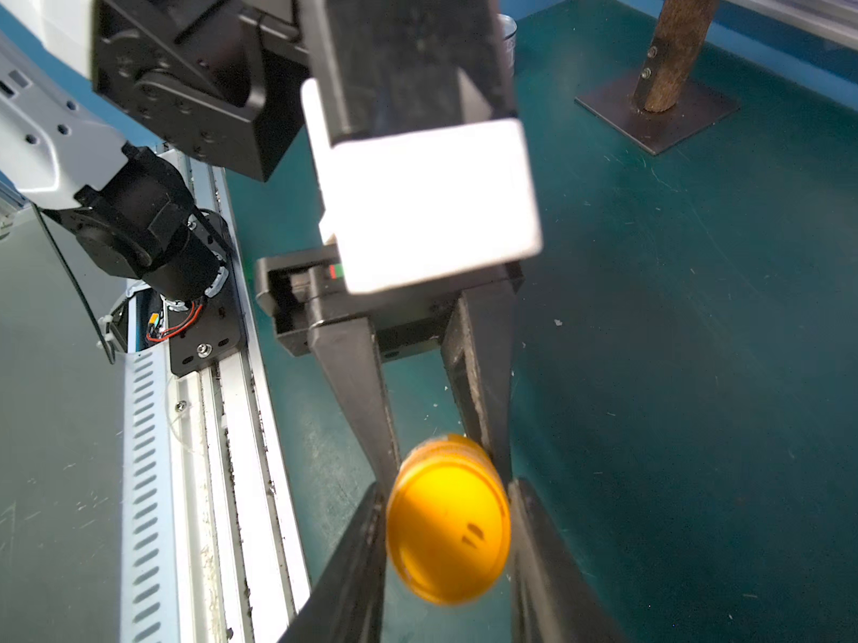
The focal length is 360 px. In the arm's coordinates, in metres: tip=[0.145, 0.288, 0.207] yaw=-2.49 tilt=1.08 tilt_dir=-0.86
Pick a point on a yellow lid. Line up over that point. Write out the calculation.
Yellow lid: at (449, 530)
Where the gripper would land: (443, 507)
Gap right in the image ≈ 0.002 m
Gap up in the image ≈ -0.005 m
Image right, in the arm's axes = (cos(yaw), sin(yaw)) = (cos(-2.49), sin(-2.49)) = (-0.795, -0.606)
Image up, in the arm's axes = (-sin(yaw), cos(yaw)) = (0.606, -0.795)
Move = gap right × image right + gap up × image up = 0.002 × (-0.795, -0.606) + (-0.005) × (0.606, -0.795) = (-0.005, 0.003) m
Target = tip + move = (0.145, 0.288) + (-0.005, 0.003) = (0.140, 0.291) m
Length of the move = √((-0.005)² + 0.003²) = 0.006 m
Already lined up (within 0.02 m)? 0.006 < 0.02, so yes
